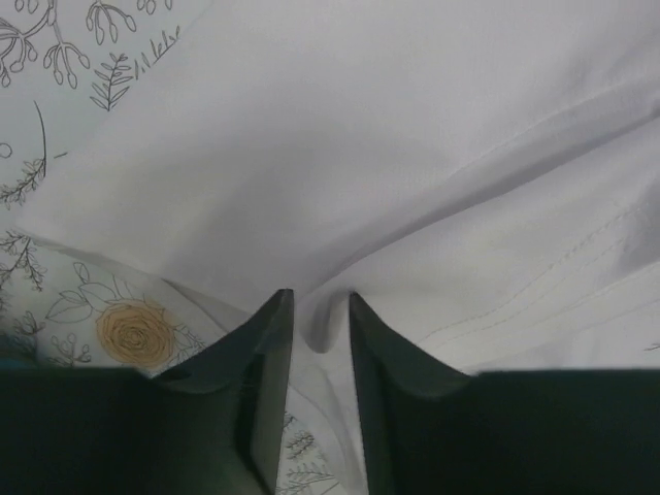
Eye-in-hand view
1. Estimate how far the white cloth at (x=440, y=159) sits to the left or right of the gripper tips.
It's 4.6 cm to the right.
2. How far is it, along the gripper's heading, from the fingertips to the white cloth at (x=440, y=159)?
The white cloth at (x=440, y=159) is 4.3 cm ahead.
